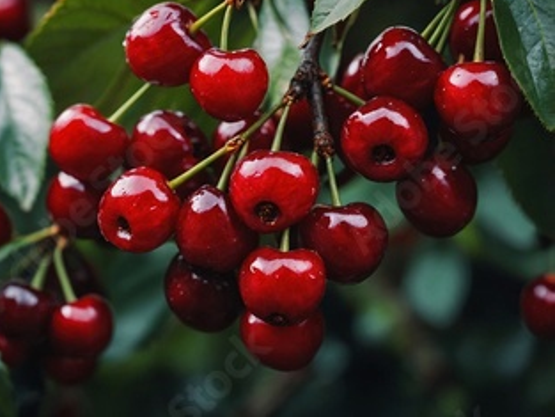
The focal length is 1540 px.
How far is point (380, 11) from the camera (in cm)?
51.7
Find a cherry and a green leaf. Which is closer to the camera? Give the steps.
Cherry: pixel (273, 190), depth ≈ 36.4 cm
Green leaf: pixel (9, 121), depth ≈ 45.7 cm
Depths: 36.4 < 45.7
Closer: cherry
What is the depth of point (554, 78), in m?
0.367
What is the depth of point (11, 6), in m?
0.565
